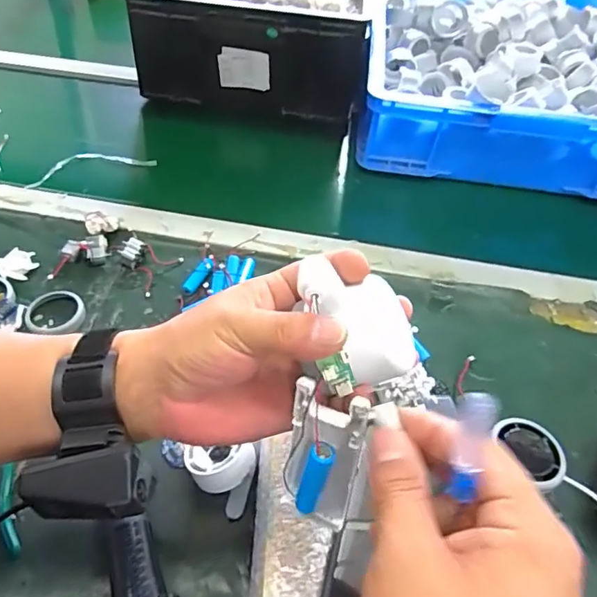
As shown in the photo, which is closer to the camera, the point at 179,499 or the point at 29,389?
the point at 29,389

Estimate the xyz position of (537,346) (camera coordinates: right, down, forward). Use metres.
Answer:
(0.245, 0.046, 0.586)

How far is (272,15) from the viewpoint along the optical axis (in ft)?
2.229

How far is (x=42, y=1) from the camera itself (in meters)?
1.071

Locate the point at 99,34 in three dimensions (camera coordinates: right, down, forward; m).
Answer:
(-0.442, -0.586, 1.101)

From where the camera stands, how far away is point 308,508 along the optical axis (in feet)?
1.090

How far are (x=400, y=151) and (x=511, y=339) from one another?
0.944ft

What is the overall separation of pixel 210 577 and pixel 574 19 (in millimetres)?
925

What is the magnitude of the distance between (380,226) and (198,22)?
39.6 cm

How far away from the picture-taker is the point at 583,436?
0.529m

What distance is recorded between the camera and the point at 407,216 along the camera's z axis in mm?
800

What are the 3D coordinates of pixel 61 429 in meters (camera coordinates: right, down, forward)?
(-0.133, 0.072, 0.295)

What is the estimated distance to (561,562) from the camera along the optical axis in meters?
0.208

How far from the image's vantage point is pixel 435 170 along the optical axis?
0.736 meters

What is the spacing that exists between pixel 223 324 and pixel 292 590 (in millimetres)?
202

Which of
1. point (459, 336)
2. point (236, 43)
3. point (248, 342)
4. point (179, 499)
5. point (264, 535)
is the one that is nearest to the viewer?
point (248, 342)

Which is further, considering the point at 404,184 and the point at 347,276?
the point at 404,184

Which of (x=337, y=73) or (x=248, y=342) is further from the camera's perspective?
(x=337, y=73)

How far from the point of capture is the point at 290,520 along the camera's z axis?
40.0 cm

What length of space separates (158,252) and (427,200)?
394 mm

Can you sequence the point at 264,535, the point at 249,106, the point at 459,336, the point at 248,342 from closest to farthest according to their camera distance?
1. the point at 248,342
2. the point at 264,535
3. the point at 459,336
4. the point at 249,106

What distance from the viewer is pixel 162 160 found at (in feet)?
3.020

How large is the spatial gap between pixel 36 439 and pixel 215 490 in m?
0.177
